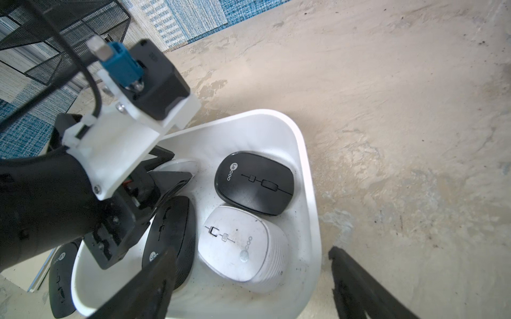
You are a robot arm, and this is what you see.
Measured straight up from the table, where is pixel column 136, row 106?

It's 148 millimeters up.

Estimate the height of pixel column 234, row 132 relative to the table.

It's 46 millimeters up.

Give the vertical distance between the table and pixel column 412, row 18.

It's 0 millimeters up.

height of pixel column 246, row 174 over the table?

It's 29 millimeters up.

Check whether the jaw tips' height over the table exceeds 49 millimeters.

yep

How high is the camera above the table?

The camera is at 197 millimeters.

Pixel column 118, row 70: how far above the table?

It's 164 millimeters up.

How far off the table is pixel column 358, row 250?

It's 0 millimeters up.

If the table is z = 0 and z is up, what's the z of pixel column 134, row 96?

It's 151 millimeters up.

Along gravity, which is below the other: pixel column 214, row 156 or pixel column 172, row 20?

Pixel column 214, row 156 is lower.

